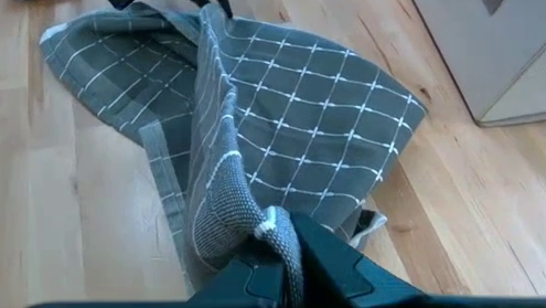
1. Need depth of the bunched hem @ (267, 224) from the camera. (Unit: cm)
9.1 centimetres
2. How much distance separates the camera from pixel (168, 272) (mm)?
291 millimetres
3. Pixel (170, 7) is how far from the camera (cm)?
44.5 centimetres
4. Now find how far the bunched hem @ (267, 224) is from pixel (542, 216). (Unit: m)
0.375 metres
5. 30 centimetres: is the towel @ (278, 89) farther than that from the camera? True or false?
true
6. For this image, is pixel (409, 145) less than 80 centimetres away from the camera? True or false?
true
